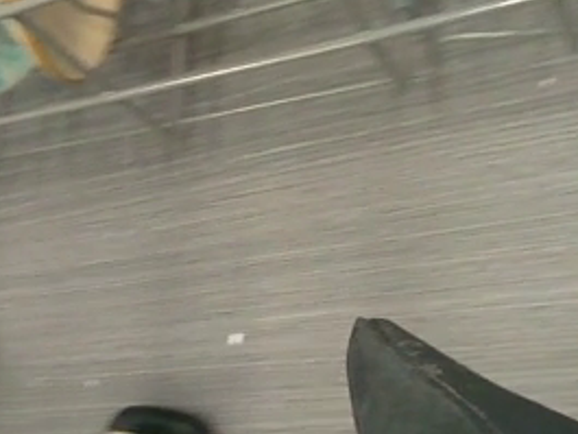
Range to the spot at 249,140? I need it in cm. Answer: 42.5
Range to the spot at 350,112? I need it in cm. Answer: 41.0
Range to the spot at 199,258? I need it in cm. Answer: 41.4
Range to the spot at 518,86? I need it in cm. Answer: 38.4
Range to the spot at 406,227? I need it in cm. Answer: 38.1
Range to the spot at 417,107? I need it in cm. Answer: 39.8
